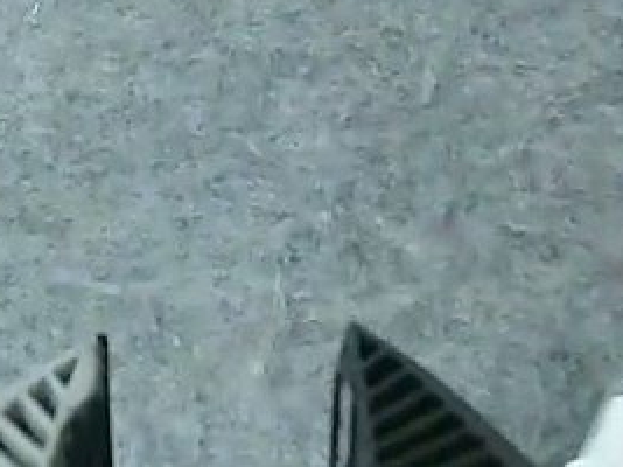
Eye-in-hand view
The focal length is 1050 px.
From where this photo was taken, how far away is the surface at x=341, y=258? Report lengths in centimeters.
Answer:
Close to 29.8 cm.
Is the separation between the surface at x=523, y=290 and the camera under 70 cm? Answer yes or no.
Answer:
Yes.
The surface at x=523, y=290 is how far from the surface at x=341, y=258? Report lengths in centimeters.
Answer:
About 5.0 cm, straight-line.
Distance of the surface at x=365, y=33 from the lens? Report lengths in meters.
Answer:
It's about 0.354 m away.
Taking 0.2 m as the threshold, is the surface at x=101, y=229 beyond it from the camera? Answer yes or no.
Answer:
Yes.
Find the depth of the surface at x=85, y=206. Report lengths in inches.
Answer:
I'd estimate 12.1 in.
